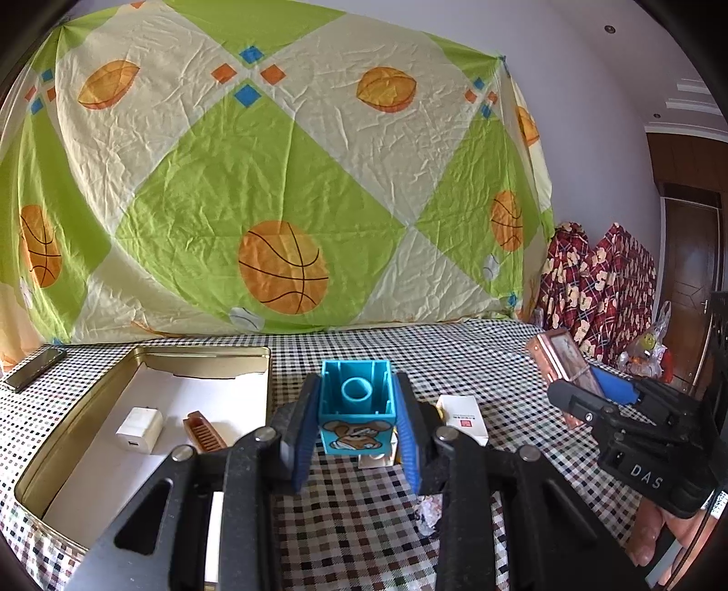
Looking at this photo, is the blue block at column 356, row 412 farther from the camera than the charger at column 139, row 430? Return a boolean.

False

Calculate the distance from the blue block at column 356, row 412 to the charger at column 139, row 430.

21.3 cm.

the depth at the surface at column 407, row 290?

55.2 cm.

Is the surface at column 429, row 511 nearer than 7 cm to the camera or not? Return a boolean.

False

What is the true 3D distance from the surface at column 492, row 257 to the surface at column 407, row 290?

25.8 cm.

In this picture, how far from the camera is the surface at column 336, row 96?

39.7 cm.

